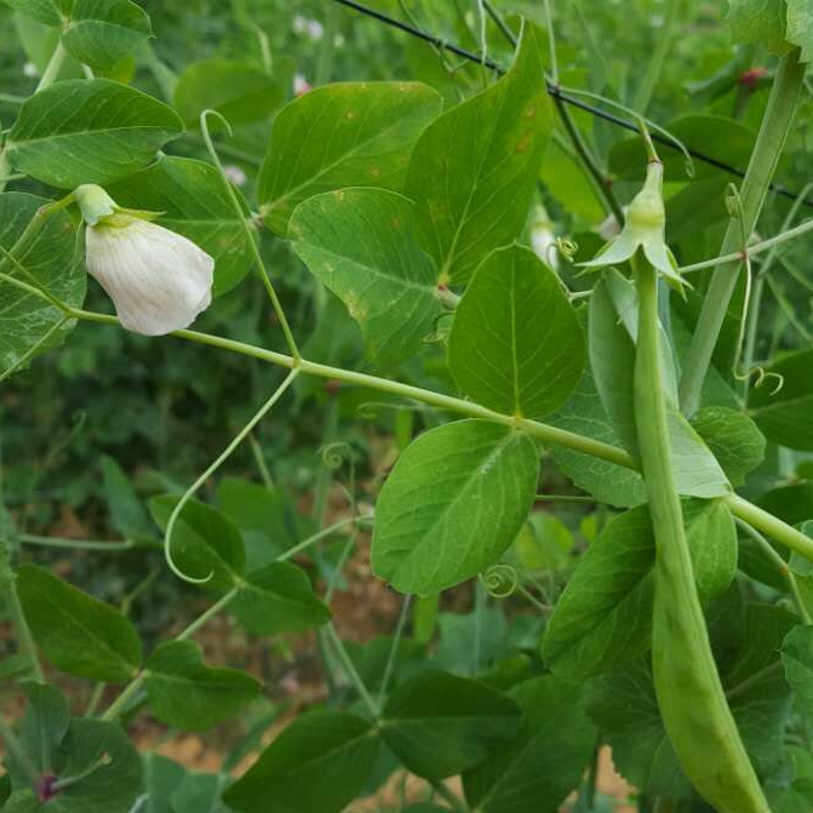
The green pea pod at (683, 612) sits 15.8 cm from the camera.
The actual distance between the green pea pod at (683, 612) and the green stem at (439, 401) is close to 4.2 cm.
The green stem at (439, 401) has a depth from the camera of 18.1 cm.
